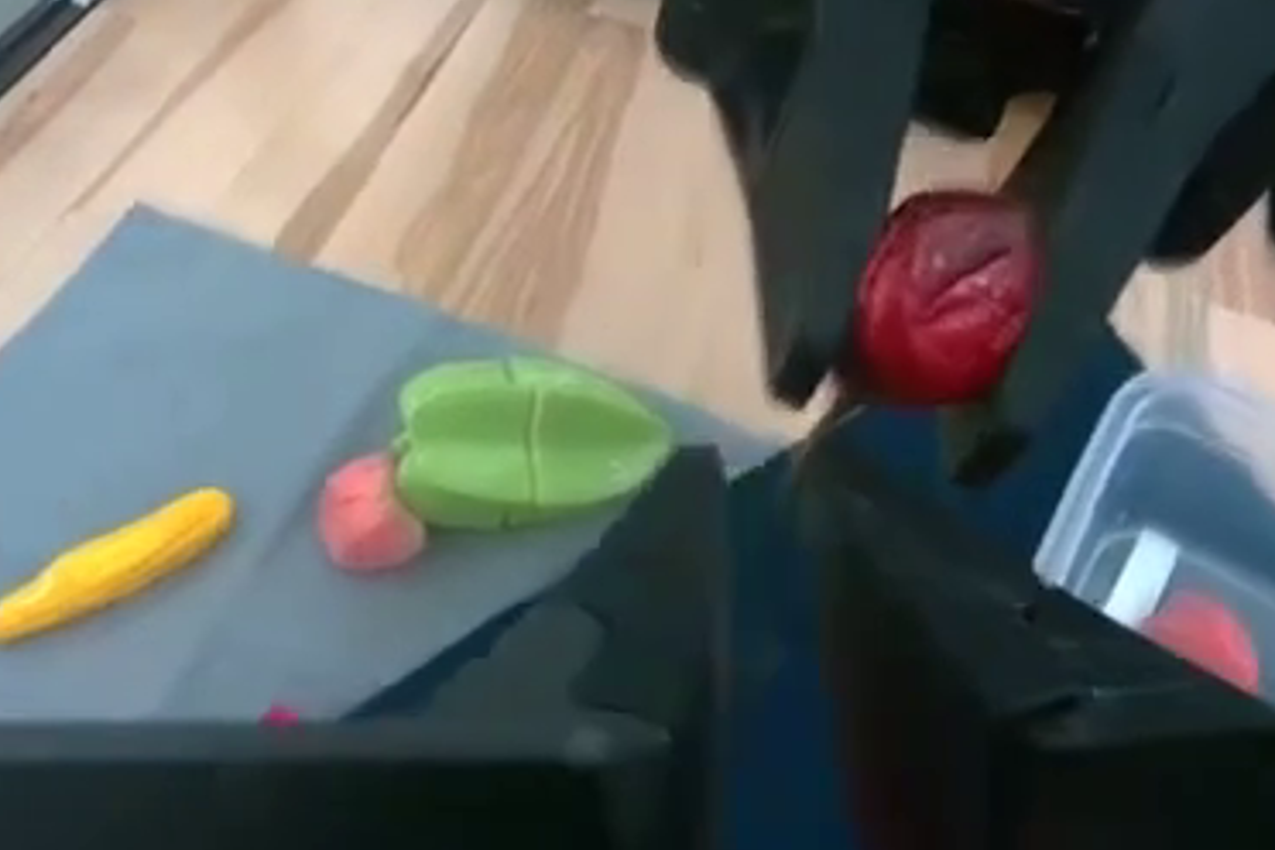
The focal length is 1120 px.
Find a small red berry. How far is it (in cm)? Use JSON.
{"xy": [947, 296], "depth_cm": 10.4}
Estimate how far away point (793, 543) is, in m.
0.322
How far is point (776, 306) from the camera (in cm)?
10.9
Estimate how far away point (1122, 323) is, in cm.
39.3
